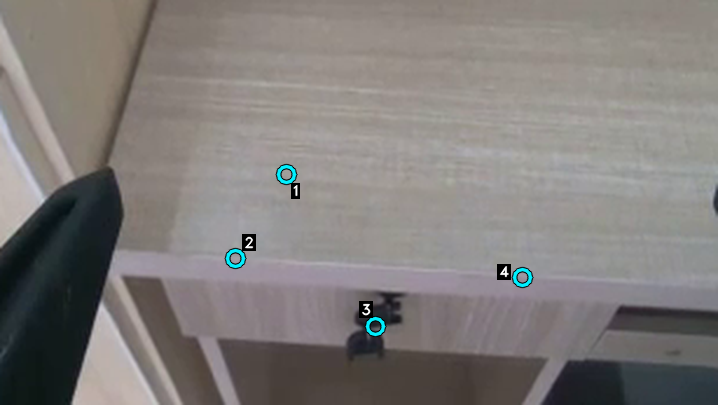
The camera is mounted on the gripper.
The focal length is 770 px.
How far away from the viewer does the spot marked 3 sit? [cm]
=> 44.5 centimetres
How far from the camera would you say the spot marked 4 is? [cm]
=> 40.7 centimetres
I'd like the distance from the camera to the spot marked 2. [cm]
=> 40.6 centimetres
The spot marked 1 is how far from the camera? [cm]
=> 43.6 centimetres
